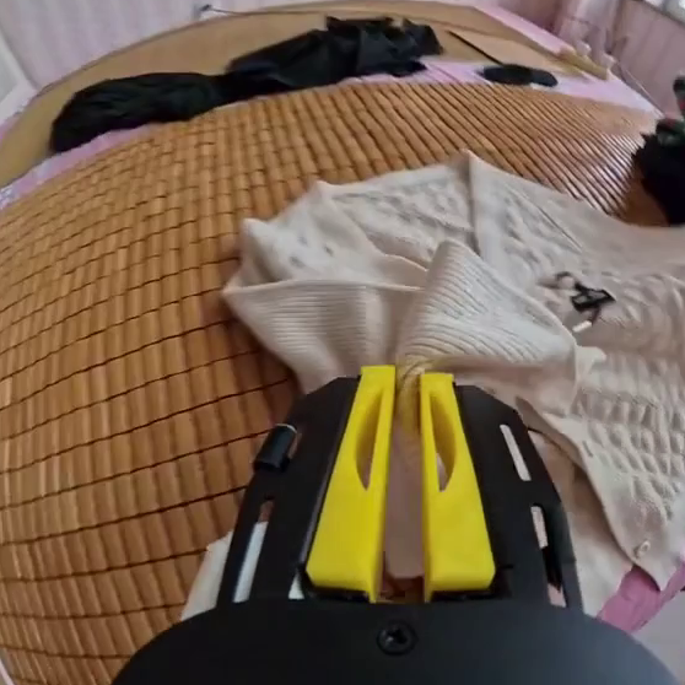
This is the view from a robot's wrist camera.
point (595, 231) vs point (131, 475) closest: point (131, 475)
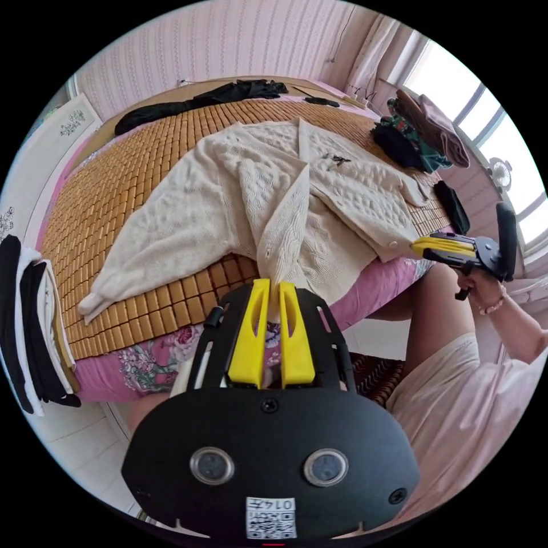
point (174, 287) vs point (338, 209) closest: point (174, 287)
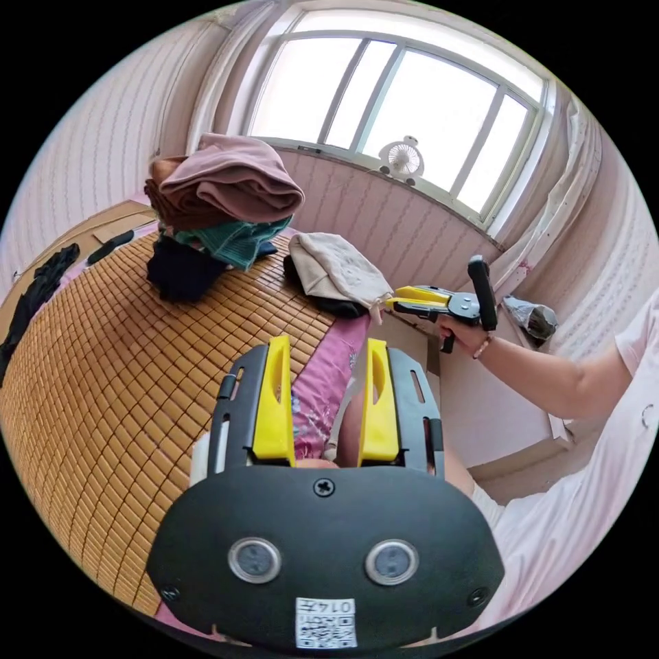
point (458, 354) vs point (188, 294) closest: point (188, 294)
